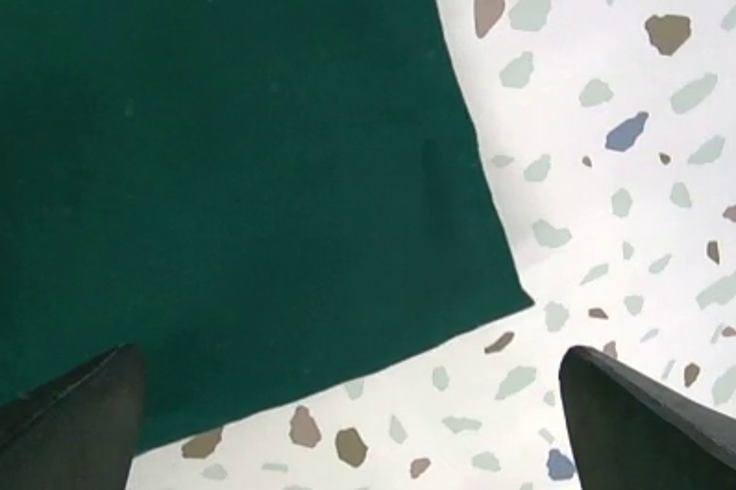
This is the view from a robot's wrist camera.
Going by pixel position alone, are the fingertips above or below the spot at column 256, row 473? Above.
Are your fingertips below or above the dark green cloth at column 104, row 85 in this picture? Below.
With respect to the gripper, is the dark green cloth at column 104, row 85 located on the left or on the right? Left.
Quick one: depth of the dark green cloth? Approx. 0.223 m.
